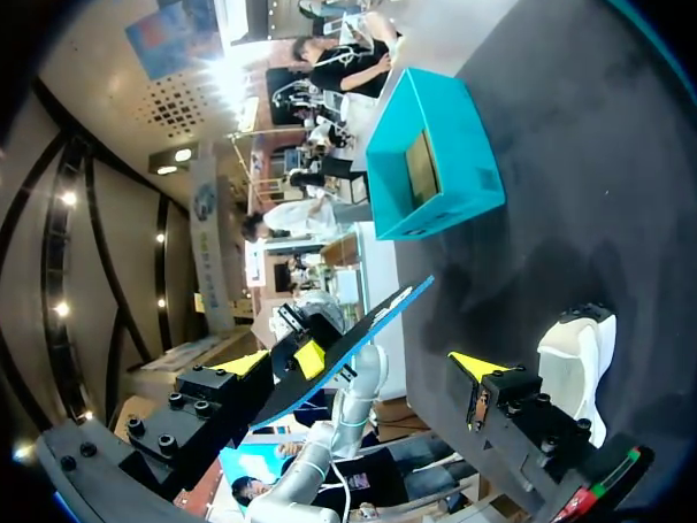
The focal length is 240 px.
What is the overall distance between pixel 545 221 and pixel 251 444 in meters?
1.687

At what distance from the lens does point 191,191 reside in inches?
223.59

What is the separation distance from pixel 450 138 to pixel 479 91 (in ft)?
0.555

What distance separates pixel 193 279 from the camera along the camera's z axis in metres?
6.313

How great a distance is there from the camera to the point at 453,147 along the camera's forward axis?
341 mm

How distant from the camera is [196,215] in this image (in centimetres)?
588.9

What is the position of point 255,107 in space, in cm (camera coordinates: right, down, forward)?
(-231.8, -380.5, 477.9)

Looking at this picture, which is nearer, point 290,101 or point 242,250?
point 290,101

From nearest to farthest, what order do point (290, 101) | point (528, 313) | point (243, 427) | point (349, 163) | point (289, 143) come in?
point (243, 427)
point (528, 313)
point (349, 163)
point (290, 101)
point (289, 143)

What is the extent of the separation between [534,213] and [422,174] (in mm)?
390

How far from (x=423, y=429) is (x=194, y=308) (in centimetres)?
728.1

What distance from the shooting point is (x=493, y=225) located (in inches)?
15.51

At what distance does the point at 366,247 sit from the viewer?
4.525 ft

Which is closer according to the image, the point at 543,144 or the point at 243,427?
the point at 243,427

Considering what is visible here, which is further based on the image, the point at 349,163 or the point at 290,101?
the point at 290,101

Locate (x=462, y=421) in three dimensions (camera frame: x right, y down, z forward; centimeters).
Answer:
(29.6, 41.9, 48.1)

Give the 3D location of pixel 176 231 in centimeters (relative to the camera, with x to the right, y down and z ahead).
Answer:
(-505.0, -91.1, 576.3)

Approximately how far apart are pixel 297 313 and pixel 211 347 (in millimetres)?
7083

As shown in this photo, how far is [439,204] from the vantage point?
14.58 inches

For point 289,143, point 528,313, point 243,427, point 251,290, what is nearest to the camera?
point 243,427

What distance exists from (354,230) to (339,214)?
1.436 feet

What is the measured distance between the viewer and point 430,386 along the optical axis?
670 millimetres

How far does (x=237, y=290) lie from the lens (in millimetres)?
6546
